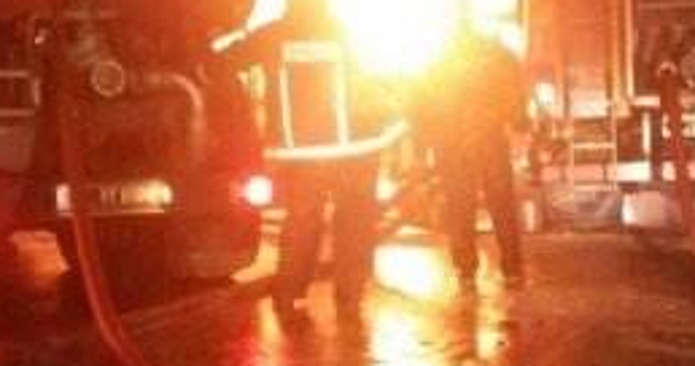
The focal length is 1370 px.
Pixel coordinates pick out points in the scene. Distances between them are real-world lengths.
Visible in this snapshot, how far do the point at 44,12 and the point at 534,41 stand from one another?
4.05 m

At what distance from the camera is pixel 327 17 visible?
703 centimetres

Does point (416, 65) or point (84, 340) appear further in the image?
point (416, 65)

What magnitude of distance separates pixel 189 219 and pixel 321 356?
1.88 m

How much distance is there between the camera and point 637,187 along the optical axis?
995 centimetres

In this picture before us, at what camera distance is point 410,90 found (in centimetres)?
741

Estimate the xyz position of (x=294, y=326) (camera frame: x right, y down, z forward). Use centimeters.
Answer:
(-26, 71, 674)

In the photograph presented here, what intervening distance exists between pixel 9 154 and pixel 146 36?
1034mm

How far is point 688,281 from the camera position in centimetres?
778

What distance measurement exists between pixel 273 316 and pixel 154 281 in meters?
1.60

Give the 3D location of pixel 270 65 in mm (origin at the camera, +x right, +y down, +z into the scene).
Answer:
(-395, -603, 7052)

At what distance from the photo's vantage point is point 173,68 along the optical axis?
748cm

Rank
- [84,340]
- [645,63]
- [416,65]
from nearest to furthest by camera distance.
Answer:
1. [84,340]
2. [416,65]
3. [645,63]

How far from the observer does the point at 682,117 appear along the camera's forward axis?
9.55m

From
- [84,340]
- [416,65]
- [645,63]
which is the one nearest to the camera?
[84,340]

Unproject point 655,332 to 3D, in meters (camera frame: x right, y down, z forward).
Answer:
(1.40, 0.68, 6.24)

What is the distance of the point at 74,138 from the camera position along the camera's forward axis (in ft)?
21.8

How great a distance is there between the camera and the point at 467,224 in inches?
299

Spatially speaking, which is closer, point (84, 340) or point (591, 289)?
point (84, 340)

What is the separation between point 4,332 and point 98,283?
3.52 ft

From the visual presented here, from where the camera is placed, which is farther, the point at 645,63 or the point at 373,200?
the point at 645,63

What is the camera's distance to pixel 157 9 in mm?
7624

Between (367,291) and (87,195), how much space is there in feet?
5.83
